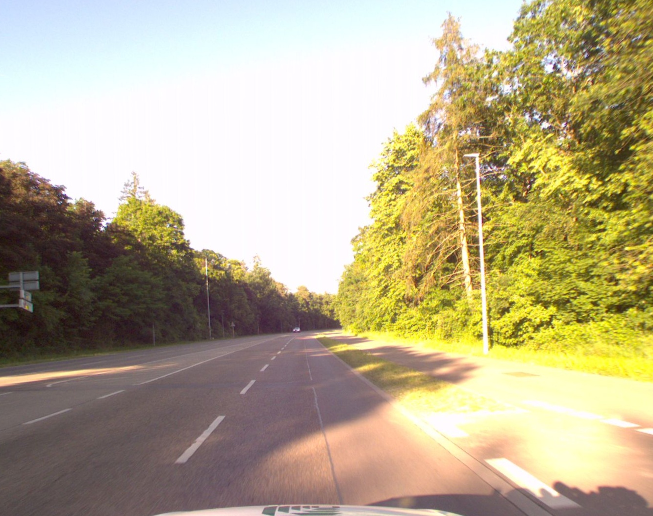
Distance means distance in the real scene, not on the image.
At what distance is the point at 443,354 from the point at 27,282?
23213 millimetres

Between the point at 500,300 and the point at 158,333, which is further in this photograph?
the point at 158,333

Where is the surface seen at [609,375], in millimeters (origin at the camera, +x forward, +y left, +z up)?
(11973, -6925, -2917)

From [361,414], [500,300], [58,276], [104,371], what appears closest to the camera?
[361,414]

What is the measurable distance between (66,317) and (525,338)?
31.9 meters

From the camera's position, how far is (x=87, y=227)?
143ft

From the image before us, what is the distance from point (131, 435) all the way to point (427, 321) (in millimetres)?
30930

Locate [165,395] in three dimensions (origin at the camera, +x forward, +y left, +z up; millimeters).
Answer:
(10637, 3822, -3195)

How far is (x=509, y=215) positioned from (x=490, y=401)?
24334mm

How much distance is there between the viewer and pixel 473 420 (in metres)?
7.54

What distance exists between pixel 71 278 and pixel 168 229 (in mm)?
23100

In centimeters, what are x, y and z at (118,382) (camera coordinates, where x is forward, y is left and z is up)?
(1365, 633, -371)

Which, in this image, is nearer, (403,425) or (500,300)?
(403,425)

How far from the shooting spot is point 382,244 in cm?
4499

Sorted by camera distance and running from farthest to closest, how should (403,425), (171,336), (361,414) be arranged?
(171,336) > (361,414) > (403,425)

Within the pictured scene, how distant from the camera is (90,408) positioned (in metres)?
8.98

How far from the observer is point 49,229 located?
3911 centimetres

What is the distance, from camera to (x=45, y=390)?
1194 cm

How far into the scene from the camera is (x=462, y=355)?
21179 mm

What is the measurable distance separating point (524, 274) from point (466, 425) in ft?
54.1

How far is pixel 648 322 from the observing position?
14098 mm

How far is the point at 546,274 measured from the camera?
65.9 ft

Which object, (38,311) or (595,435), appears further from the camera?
(38,311)
